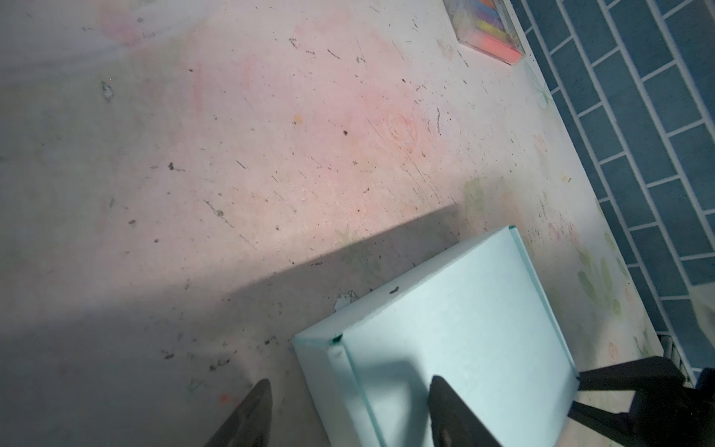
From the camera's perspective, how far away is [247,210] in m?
0.12

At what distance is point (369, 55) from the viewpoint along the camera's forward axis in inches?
8.10

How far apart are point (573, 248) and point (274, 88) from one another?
0.40 meters

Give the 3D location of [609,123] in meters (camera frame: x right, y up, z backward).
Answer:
(0.473, 0.205, -0.454)

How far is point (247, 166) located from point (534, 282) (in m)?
0.19

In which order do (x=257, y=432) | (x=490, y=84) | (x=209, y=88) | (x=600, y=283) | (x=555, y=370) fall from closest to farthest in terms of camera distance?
(x=257, y=432)
(x=209, y=88)
(x=555, y=370)
(x=490, y=84)
(x=600, y=283)

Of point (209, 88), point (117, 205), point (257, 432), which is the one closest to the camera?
point (257, 432)

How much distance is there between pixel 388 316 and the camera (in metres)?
0.10

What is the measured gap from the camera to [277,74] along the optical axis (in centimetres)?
15.3

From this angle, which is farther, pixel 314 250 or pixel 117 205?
pixel 314 250

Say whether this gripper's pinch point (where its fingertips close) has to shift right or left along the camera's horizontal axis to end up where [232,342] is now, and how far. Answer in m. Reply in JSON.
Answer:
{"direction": "left", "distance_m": 0.048}

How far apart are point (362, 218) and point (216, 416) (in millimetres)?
116

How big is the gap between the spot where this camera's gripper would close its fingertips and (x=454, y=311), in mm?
62

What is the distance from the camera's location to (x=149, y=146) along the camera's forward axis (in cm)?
10.9

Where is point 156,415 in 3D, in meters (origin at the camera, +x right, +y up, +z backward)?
(-0.068, -0.057, -0.089)

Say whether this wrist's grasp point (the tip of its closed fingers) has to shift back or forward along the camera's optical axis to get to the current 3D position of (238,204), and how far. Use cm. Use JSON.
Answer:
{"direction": "forward", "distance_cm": 2.8}

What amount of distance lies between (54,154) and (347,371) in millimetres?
131

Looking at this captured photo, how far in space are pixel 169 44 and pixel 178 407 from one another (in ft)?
0.51

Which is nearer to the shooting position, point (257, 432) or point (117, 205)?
point (257, 432)

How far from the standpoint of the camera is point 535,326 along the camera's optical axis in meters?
0.16

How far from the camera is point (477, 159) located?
0.25 meters

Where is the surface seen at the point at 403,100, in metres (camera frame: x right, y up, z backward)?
(0.047, 0.114, -0.213)

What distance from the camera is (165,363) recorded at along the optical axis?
0.09 meters

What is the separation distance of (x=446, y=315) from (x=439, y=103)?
0.21 meters

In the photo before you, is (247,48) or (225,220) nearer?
(225,220)

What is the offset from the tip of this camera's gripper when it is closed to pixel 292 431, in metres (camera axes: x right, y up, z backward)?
(-0.023, -0.025, -0.015)

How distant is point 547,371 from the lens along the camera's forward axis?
0.501 feet
